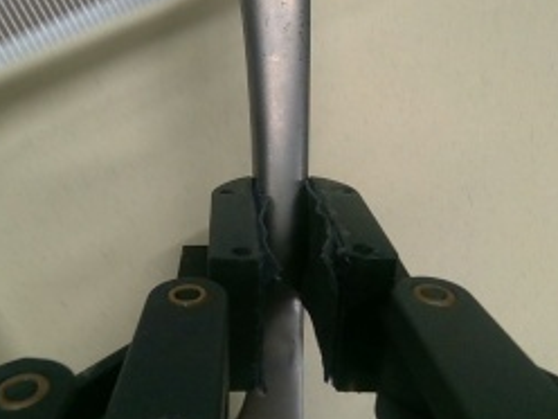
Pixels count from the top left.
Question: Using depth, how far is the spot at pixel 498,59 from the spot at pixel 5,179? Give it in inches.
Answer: Just about 6.0in.

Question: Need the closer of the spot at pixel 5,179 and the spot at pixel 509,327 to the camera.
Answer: The spot at pixel 5,179 is closer.

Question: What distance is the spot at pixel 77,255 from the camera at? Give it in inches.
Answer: 4.5in from the camera.

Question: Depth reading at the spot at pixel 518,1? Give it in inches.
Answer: Estimated at 6.7in.

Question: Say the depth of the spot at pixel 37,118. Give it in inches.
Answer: The spot at pixel 37,118 sits about 4.5in away.

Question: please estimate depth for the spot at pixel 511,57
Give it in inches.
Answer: Close to 6.6in.

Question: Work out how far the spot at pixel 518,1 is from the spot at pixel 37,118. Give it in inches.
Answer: It's about 6.2in.

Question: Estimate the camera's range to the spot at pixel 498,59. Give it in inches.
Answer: The camera is 6.5in from the spot at pixel 498,59.

